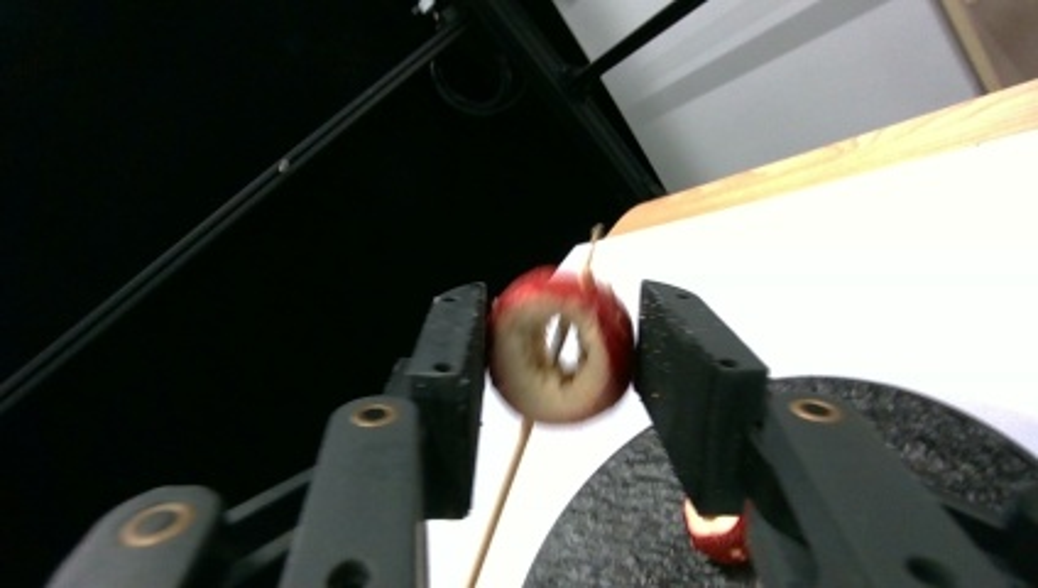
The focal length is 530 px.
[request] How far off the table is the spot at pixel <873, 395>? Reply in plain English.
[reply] Its height is 2.1 centimeters.
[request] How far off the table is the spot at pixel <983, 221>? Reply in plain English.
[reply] It's 0.0 centimeters up.
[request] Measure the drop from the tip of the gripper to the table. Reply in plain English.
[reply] I'd estimate 15.4 centimeters.
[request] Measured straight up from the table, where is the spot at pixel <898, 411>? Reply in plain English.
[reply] It's 2.0 centimeters up.
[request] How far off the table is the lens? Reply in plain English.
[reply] It's 19.6 centimeters up.
